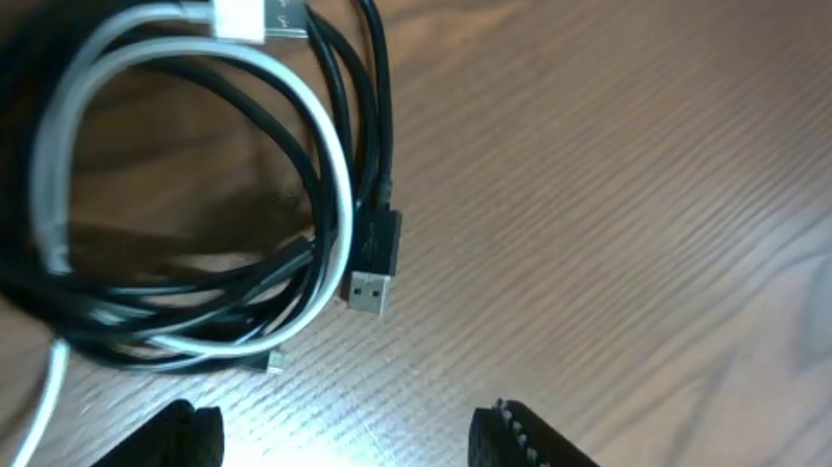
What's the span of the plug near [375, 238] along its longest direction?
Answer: 34 millimeters
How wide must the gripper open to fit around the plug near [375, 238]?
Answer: 14 millimeters
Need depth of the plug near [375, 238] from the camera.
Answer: 175 millimeters
